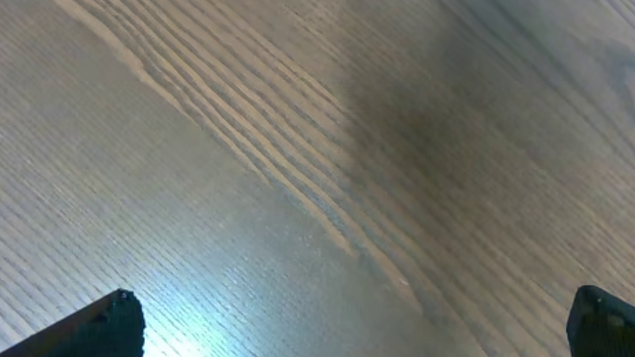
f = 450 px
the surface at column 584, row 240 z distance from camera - 323 millimeters
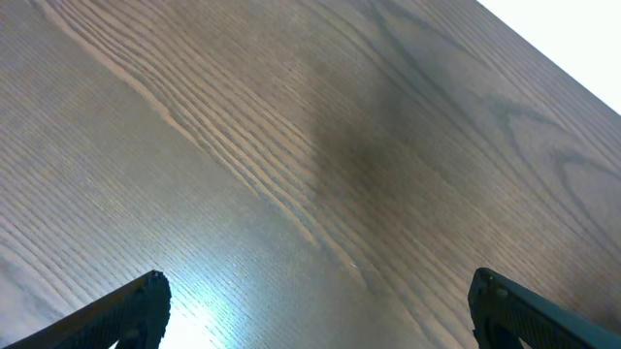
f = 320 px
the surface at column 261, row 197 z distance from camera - 315 millimeters
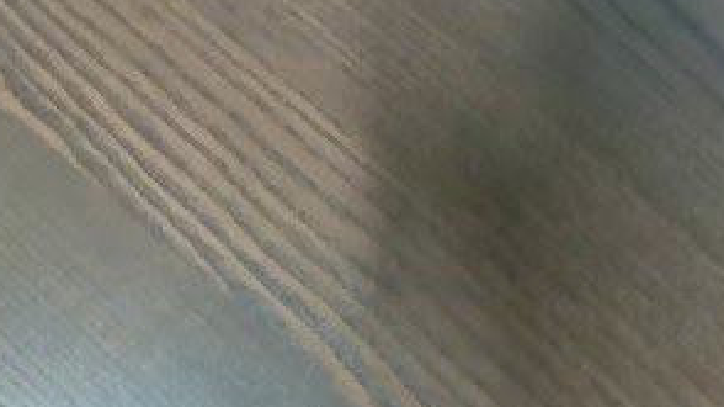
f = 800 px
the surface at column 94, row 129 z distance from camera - 323 millimeters
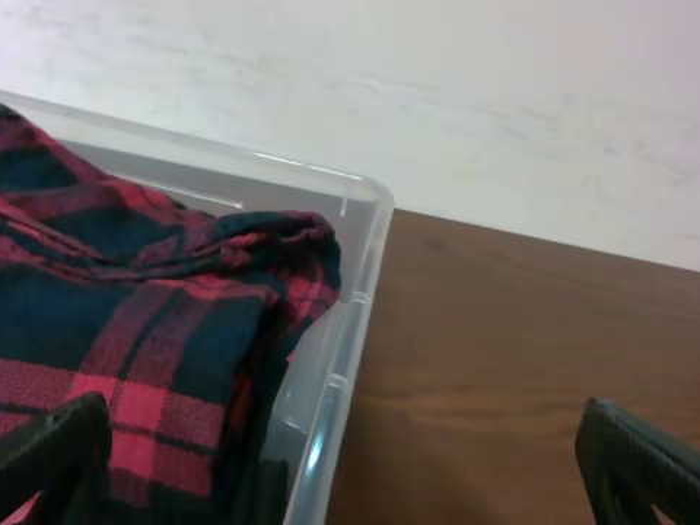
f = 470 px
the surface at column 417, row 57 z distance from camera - 534 millimeters
